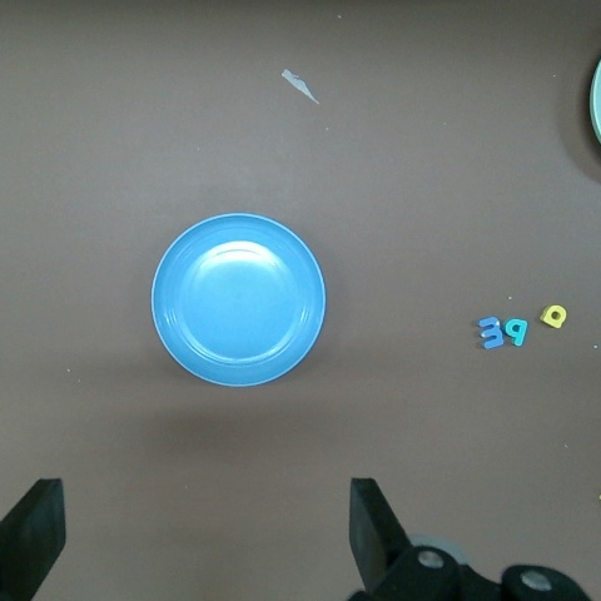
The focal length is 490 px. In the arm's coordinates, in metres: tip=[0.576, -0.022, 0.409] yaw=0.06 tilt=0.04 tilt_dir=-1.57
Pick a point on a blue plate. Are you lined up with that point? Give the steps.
Blue plate: at (238, 302)
Spot straight below the gripper: (231, 316)
Offset right in the image: about 0.008 m
Offset up in the image: about 0.017 m
Image right, in the arm's axes = (cos(yaw), sin(yaw)) = (cos(0.06), sin(0.06)) = (0.998, 0.060)
Image up, in the arm's axes = (-sin(yaw), cos(yaw)) = (-0.060, 0.998)
Move = offset right * image right + offset up * image up = 0.008 * (0.998, 0.060) + 0.017 * (-0.060, 0.998) = (0.007, 0.017) m
Target = tip + move = (0.576, -0.022) + (0.007, 0.017) = (0.583, -0.005) m
Distance to move = sqrt(0.007^2 + 0.017^2) = 0.018 m
Lined up (within 0.02 m)? 0.018 < 0.02, so yes
